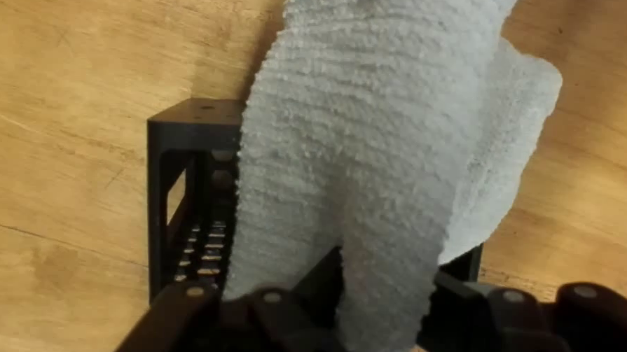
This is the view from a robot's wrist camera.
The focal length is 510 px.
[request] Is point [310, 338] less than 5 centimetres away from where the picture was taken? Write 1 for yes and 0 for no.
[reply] 0
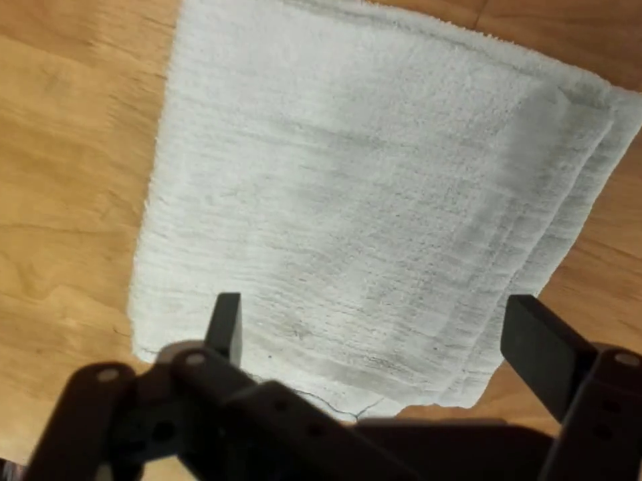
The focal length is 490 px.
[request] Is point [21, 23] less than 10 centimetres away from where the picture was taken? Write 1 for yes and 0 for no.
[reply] 0
